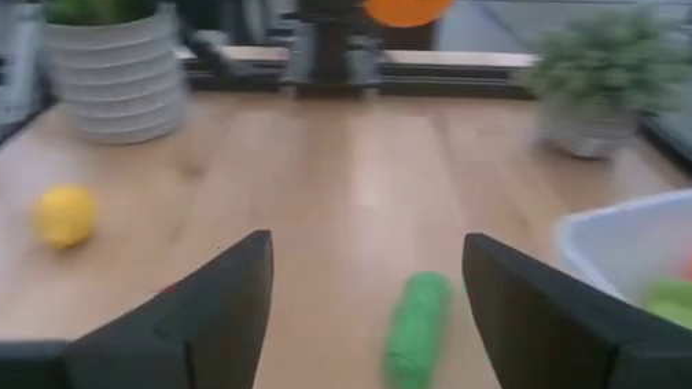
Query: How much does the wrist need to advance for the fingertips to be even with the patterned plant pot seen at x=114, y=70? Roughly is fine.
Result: Still 35 cm.
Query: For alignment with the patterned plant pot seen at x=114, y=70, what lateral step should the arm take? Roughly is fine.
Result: About 22 cm to the left.
